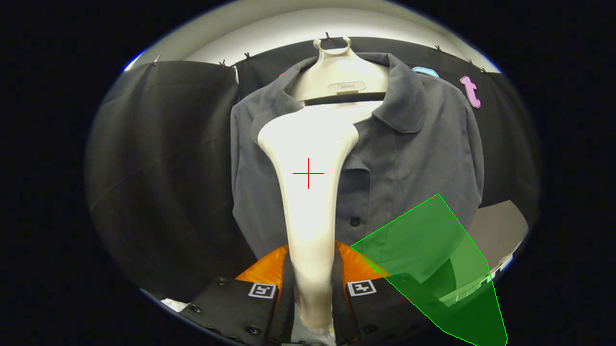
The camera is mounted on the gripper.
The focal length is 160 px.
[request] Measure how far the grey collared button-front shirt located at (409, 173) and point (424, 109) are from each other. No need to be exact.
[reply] around 0.10m
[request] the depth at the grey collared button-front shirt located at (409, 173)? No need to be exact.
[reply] around 0.18m
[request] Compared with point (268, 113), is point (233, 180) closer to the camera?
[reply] no
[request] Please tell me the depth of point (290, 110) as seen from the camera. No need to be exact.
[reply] around 0.18m
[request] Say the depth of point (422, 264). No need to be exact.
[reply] around 0.19m
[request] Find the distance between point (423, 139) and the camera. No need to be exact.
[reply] around 0.16m
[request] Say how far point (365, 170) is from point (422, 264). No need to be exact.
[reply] around 0.23m
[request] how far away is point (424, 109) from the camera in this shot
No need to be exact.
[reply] around 0.15m
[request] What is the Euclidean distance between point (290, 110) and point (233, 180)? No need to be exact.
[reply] around 0.18m
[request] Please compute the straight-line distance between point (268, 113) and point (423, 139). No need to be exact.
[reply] around 0.21m
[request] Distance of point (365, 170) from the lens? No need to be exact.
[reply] around 0.19m
